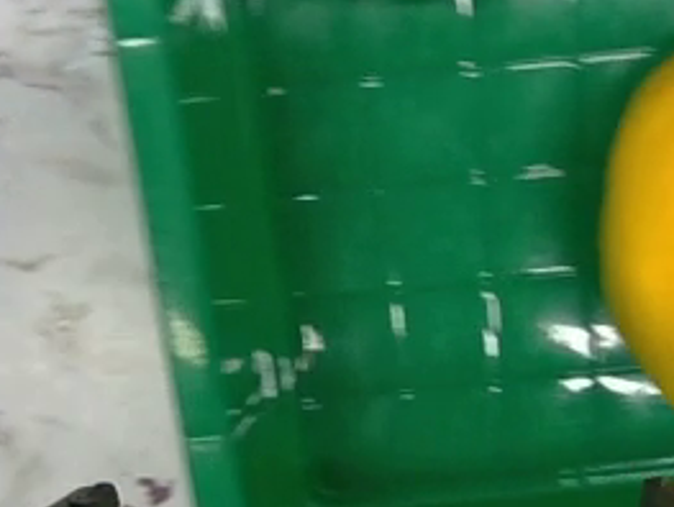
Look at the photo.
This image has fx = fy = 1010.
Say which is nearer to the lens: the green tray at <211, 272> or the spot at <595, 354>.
Should be the green tray at <211, 272>.
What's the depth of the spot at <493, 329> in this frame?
I'd estimate 26.6 cm.
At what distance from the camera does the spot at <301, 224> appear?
26.4 cm, roughly.
